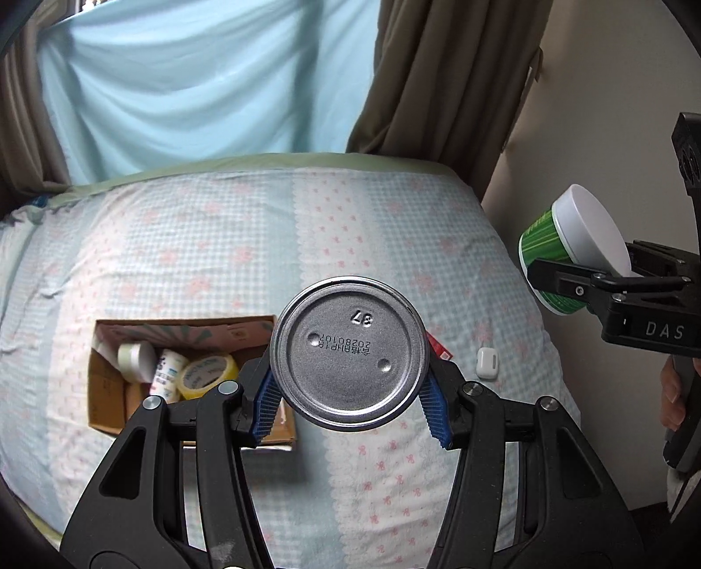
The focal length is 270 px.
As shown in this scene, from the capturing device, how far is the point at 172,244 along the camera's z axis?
489 millimetres

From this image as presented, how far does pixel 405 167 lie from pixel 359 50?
42.5 cm

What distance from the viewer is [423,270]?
1.756ft

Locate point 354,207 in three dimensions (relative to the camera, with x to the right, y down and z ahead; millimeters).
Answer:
(10, -177, 604)

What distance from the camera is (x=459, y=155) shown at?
0.807 metres

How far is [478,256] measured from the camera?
57.6 centimetres

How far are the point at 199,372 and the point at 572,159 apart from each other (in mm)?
928

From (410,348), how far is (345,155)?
0.752 meters

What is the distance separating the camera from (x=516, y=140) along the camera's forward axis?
65.5 cm

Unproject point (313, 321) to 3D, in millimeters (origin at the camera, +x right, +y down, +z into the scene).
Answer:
(-12, 12, 89)

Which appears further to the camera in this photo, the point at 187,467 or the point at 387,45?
the point at 387,45

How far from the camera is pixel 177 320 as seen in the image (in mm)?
318

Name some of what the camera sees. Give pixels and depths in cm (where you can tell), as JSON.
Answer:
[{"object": "metal can", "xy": [350, 354], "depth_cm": 8.6}, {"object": "wall", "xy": [528, 218]}, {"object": "white jar", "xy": [135, 357], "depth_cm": 29.9}, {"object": "small white earbud case", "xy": [488, 362], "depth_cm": 42.6}, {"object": "cardboard box", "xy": [104, 386]}, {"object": "tube", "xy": [168, 373], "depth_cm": 32.2}]

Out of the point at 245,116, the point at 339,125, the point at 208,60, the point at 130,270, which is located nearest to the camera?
the point at 130,270

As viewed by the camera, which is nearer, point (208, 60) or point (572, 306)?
point (572, 306)

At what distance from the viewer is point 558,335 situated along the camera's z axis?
1.931 feet

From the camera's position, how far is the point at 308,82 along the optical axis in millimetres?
690

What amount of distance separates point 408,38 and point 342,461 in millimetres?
862
